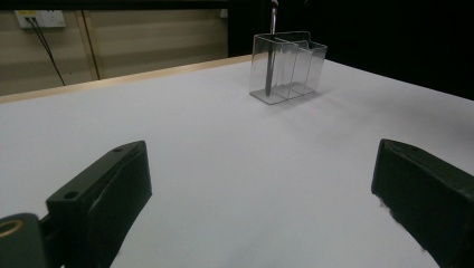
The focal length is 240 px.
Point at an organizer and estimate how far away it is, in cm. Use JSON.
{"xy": [290, 66], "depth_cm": 38.5}
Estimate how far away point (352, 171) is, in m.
0.274
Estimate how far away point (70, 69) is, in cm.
128.6
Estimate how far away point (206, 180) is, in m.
0.245
